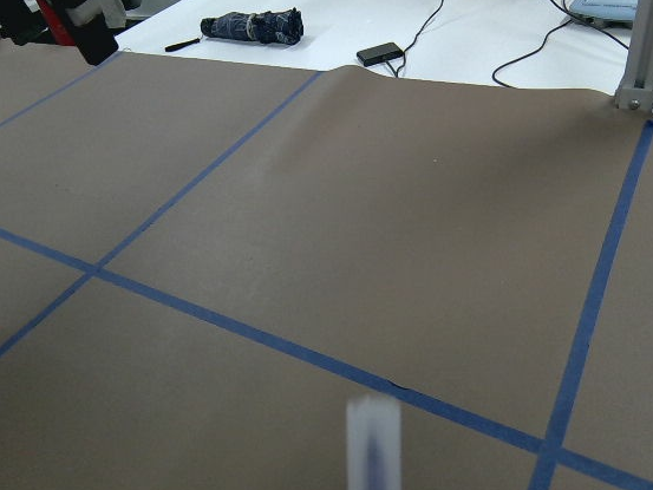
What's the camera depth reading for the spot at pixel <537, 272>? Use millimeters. 399 millimetres
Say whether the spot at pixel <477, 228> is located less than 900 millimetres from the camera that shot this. yes
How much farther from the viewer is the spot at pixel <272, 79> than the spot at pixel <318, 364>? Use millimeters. 361 millimetres
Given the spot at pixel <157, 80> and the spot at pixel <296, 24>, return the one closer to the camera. the spot at pixel <157, 80>
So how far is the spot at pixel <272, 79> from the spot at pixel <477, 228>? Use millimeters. 409 millimetres
